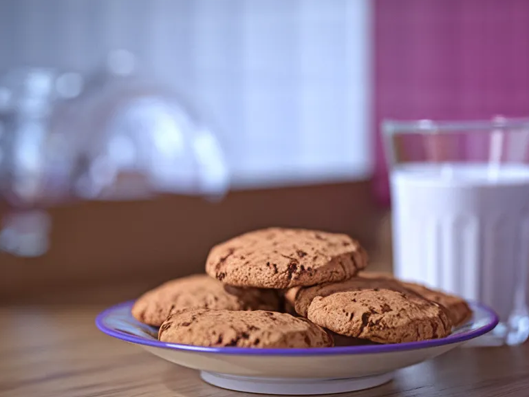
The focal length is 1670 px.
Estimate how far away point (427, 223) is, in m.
0.900
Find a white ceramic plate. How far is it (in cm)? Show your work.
Location: (293, 360)
Opposite edges: (95, 323), (487, 331)
Size in the image = √((487 − 95)² + (331 − 323)²) = 392 px
Physical size ≈ 17.1 cm
Distance from the camera = focal length × physical size ÷ size in the image = 1670 × 17.1 ÷ 392 = 72.8 cm
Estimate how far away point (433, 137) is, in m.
0.901
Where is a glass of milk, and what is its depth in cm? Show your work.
Location: (469, 210)
Opposite edges: (448, 123), (503, 343)
Size in the image = √((503 − 448)² + (343 − 123)²) = 227 px
Physical size ≈ 12.2 cm
Distance from the camera = focal length × physical size ÷ size in the image = 1670 × 12.2 ÷ 227 = 89.8 cm
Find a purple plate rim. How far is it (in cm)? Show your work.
Location: (298, 351)
Opposite edges: (95, 325), (490, 331)
Size in the image = √((490 − 95)² + (331 − 325)²) = 395 px
Physical size ≈ 17.0 cm
Distance from the camera = focal length × physical size ÷ size in the image = 1670 × 17.0 ÷ 395 = 71.9 cm
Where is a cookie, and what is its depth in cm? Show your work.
Location: (380, 283)
Opposite edges: (289, 288), (466, 302)
Size in the image = √((466 − 289)² + (302 − 288)²) = 178 px
Physical size ≈ 8.3 cm
Distance from the camera = focal length × physical size ÷ size in the image = 1670 × 8.3 ÷ 178 = 77.9 cm
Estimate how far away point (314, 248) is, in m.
0.777
